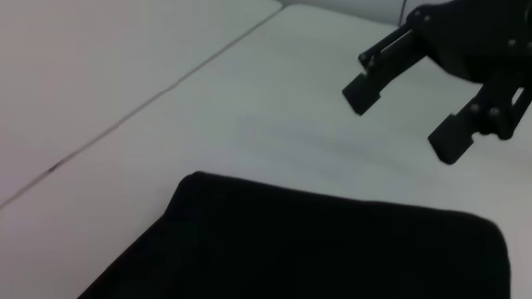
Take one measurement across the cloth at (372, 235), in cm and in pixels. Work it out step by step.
Real span ≈ 25.2 cm
Opposite edges: (141, 235), (502, 235)
Apparent span = 502 − 141 = 361 px
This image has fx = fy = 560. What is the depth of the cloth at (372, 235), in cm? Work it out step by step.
Depth = focal length × real span / apparent span = 560 × 25.2 / 361 = 39.1 cm
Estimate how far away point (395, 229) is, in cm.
40.0
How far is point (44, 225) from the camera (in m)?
0.376
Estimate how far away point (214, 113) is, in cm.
52.8
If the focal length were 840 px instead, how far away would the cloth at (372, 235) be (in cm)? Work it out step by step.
Depth = focal length × real span / apparent span = 840 × 25.2 / 361 = 58.6 cm
